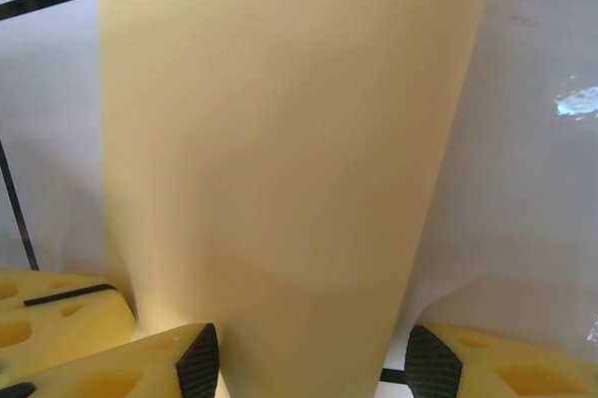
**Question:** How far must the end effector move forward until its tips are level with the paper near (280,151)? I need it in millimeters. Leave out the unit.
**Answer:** 16

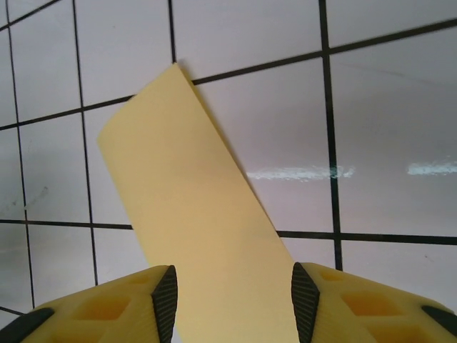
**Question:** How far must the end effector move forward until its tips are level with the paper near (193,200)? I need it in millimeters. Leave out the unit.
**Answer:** 98

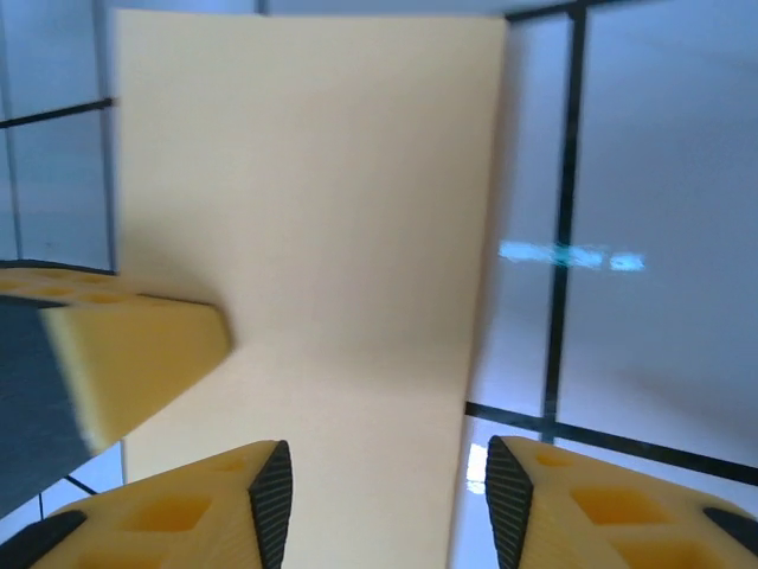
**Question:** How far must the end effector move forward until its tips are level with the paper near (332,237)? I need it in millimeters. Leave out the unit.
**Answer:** 71

